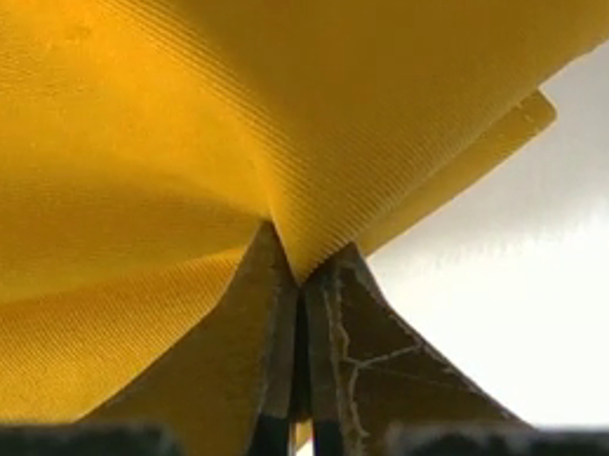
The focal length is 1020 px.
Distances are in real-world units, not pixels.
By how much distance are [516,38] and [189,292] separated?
0.064 m

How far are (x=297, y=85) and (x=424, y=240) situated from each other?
17.8 centimetres

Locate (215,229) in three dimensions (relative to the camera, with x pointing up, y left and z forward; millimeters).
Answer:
(0, 13, 153)

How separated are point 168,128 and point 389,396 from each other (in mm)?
70

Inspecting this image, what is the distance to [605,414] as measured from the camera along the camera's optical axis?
0.290m

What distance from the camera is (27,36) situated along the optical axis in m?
0.141

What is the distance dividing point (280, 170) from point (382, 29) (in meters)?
0.030

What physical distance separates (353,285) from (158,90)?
0.142 ft

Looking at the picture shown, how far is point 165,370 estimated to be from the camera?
0.093 m

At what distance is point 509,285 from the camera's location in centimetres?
29.5

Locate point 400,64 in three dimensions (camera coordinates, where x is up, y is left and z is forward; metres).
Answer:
(0.023, -0.014, 0.142)

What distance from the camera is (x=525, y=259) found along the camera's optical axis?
290 mm

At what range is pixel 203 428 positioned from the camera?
78mm

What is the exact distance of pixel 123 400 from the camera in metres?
0.086

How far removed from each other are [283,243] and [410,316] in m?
0.193

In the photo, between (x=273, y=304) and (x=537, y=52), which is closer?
(x=273, y=304)

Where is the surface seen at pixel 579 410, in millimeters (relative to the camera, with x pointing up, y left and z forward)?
(-51, -78, 294)

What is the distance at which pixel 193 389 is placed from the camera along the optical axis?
87 millimetres

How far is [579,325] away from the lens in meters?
0.286
